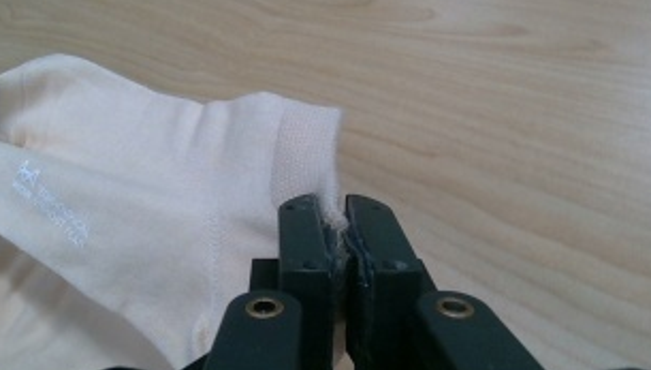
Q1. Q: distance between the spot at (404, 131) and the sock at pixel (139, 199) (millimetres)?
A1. 123 millimetres

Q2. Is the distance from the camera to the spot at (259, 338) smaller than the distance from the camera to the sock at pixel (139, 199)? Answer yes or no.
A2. Yes

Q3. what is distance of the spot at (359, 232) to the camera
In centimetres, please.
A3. 9.1 centimetres

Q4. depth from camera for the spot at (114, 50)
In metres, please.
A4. 0.316 metres

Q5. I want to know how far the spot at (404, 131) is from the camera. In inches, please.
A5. 8.7 inches

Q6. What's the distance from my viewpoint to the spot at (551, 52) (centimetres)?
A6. 23.6 centimetres

